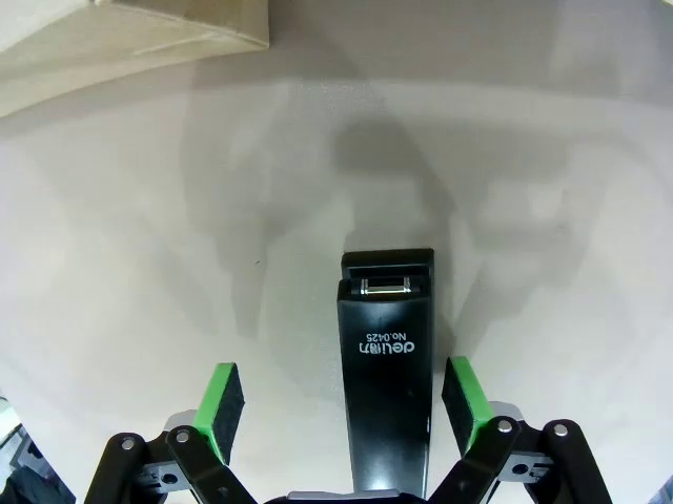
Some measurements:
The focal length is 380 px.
Question: The black stapler at (387,357) and the spot at pixel (517,432): which one is nearer to the camera?
Answer: the spot at pixel (517,432)

Question: Given 20 in, is the spot at pixel (26,266) nearer the camera than that? Return a boolean.
Answer: true

Question: the depth at the spot at pixel (509,95)? (Unit: inches)
Answer: 4.1 in

